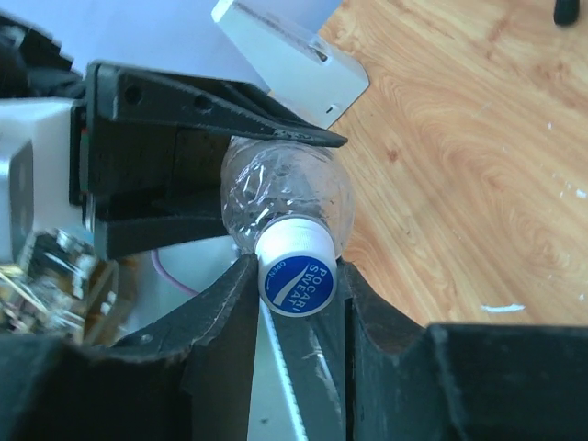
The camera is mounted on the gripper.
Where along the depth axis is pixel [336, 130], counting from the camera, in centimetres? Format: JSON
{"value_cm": 54}
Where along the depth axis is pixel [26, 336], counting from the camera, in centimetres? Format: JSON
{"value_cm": 4}
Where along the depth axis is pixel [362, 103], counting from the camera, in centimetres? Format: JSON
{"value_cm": 52}
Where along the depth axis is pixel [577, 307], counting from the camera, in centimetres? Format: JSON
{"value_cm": 27}
